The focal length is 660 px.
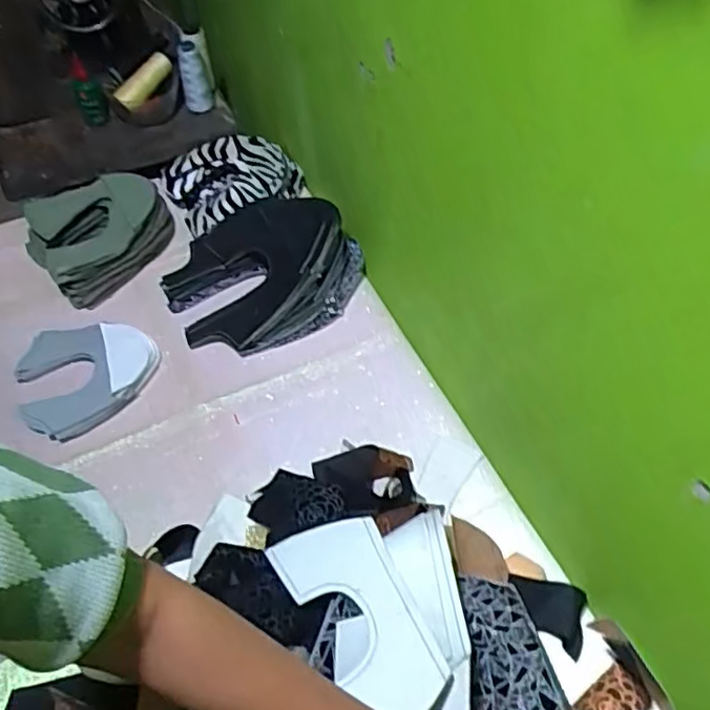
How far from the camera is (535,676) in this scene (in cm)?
56.3

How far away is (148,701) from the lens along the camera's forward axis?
0.566 metres

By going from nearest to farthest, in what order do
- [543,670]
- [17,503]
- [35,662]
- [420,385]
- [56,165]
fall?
[17,503] < [35,662] < [543,670] < [420,385] < [56,165]

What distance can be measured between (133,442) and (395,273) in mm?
375

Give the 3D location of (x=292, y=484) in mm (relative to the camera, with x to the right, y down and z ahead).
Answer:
(-65, 135, 687)

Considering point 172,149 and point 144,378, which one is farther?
point 172,149

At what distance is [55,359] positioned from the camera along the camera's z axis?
830 millimetres

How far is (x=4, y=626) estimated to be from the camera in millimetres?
305

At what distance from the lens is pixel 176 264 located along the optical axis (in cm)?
92.3

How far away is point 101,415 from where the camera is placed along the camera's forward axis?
792mm

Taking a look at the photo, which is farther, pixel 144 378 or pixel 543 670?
pixel 144 378

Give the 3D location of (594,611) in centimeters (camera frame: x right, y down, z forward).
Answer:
(22.7, 24.3, 62.5)

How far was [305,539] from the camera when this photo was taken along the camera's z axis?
0.592m

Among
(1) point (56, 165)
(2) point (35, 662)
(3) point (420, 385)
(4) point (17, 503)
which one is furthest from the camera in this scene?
(1) point (56, 165)

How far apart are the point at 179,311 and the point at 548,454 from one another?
51.4 cm

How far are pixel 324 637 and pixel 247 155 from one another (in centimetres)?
70.8

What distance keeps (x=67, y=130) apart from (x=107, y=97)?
0.423 ft

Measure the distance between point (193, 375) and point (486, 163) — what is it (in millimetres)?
435

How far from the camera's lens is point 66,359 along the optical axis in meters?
0.826

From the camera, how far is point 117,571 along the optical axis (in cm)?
34.6

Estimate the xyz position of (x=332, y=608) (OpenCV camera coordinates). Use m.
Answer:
(-0.019, 0.214, 0.559)

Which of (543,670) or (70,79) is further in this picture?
(70,79)

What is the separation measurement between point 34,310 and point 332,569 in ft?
1.983
